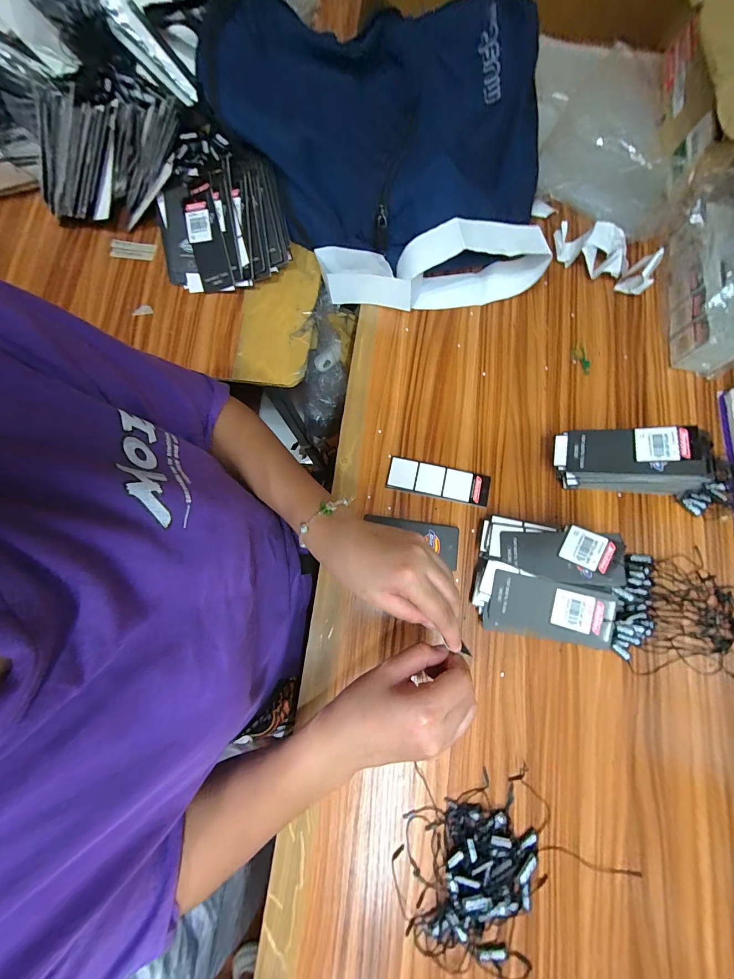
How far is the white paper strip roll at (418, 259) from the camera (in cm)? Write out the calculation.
Opposite edges: (322, 278), (551, 253)
Physical size ~ 28.8 cm
Size in the image = sqrt((551 - 322)**2 + (278 - 253)**2) = 230 px
Focal length ~ 340 px
Depth = focal length * physical size / size in the image = 340 * 28.8 / 230 = 42.6 cm
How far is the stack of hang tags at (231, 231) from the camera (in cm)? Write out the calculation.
Opposite edges: (228, 153), (227, 293)
Physical size ~ 18.0 cm
Size in the image = sqrt((228 - 227)**2 + (293 - 153)**2) = 140 px
Depth = focal length * physical size / size in the image = 340 * 18.0 / 140 = 43.7 cm
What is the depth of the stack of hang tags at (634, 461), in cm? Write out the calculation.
Opposite edges: (553, 460), (714, 460)
Physical size ~ 17.5 cm
Size in the image = 714 - 553 = 161 px
Depth = focal length * physical size / size in the image = 340 * 17.5 / 161 = 37.0 cm
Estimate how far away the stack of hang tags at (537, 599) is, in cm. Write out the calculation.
Opposite edges: (477, 588), (615, 612)
Physical size ~ 14.4 cm
Size in the image = sqrt((615 - 477)**2 + (612 - 588)**2) = 140 px
Depth = focal length * physical size / size in the image = 340 * 14.4 / 140 = 35.0 cm
